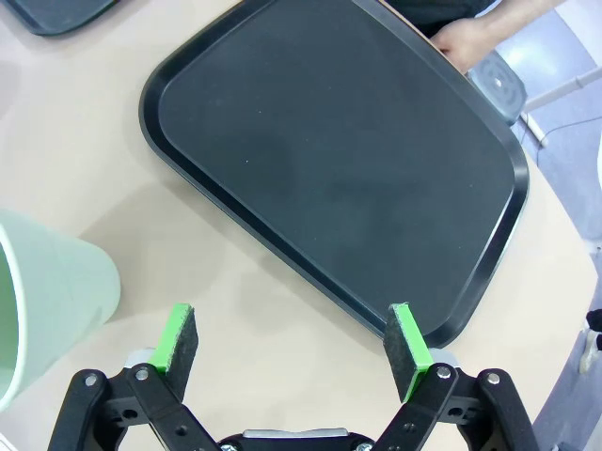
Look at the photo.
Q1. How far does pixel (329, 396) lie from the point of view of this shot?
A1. 10.3 inches

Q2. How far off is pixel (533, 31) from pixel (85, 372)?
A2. 94.8 inches

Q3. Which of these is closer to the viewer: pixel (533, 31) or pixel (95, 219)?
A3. pixel (95, 219)

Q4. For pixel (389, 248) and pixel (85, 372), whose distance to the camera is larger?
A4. pixel (389, 248)

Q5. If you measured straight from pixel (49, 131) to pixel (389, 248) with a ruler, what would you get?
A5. 12.3 inches

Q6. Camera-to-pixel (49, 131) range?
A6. 8.8 inches

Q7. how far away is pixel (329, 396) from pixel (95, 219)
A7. 9.4 inches

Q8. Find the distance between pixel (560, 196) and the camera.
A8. 54.1 inches

